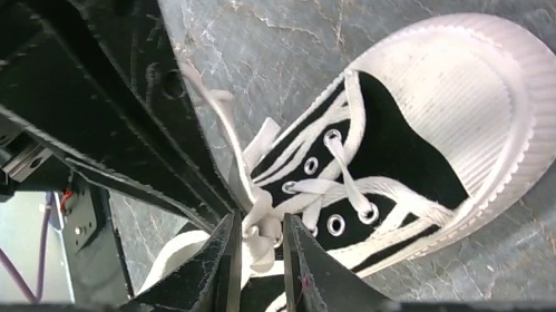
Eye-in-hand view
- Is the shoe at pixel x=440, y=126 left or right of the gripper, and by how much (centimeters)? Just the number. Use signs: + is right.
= 6.6
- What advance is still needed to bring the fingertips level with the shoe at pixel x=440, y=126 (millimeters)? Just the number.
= 34
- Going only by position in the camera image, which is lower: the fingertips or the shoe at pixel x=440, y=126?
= the fingertips
